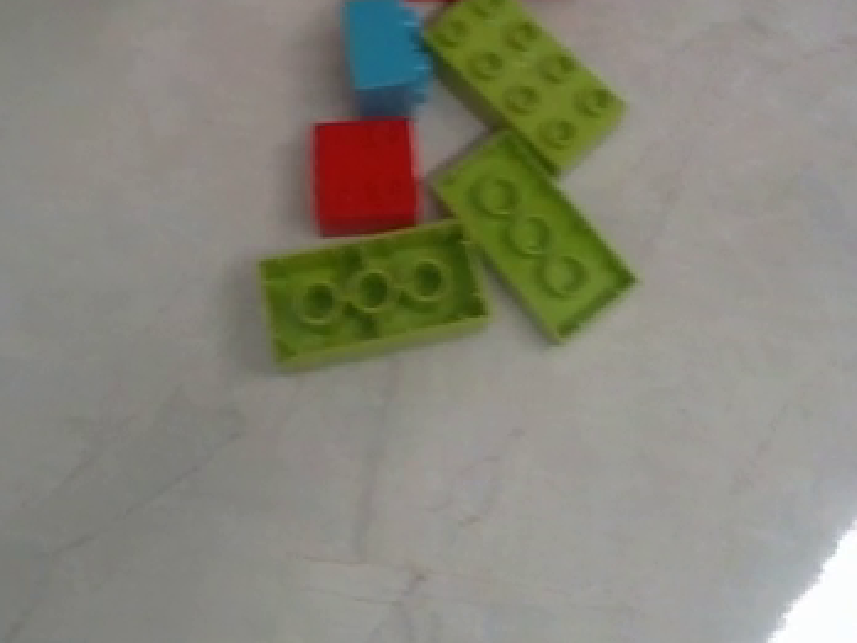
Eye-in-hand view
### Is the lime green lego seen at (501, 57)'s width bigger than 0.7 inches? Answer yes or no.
yes

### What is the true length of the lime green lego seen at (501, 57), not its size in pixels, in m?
0.065 metres

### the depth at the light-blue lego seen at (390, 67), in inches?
11.6 inches

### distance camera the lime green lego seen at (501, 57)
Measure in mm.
307 millimetres

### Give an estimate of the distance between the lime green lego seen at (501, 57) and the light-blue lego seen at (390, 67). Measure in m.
0.037 metres

